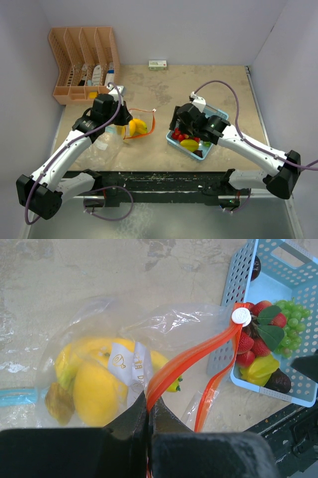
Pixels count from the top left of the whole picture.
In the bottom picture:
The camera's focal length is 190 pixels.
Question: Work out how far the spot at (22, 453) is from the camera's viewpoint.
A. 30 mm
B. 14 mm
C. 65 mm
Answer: A

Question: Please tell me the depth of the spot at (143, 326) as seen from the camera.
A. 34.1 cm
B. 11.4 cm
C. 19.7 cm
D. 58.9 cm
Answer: A

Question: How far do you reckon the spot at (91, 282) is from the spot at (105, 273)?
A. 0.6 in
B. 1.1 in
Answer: B

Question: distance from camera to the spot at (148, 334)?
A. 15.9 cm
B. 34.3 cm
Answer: B

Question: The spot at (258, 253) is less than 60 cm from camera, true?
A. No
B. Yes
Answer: B

